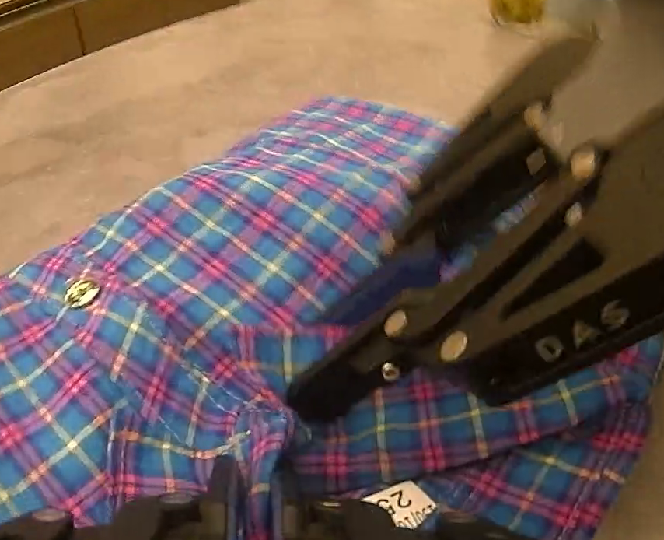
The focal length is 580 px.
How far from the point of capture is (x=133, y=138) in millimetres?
418

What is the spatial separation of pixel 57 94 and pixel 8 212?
0.807 ft

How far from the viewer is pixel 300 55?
0.564m

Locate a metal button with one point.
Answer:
[81, 291]

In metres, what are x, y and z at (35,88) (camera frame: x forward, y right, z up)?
(0.562, -0.315, 0.210)

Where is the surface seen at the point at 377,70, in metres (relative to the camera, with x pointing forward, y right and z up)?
(0.525, 0.046, 0.187)

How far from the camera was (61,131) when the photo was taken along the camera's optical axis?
441mm

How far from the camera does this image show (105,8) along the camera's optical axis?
1528 mm

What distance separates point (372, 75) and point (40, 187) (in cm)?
30.1

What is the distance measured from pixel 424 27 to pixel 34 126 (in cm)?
45.2

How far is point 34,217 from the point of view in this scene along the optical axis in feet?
1.092

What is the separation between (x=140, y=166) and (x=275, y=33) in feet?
1.125

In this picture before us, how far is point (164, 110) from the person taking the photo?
18.23 inches

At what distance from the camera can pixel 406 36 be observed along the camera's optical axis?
620 millimetres

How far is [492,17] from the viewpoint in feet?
2.310
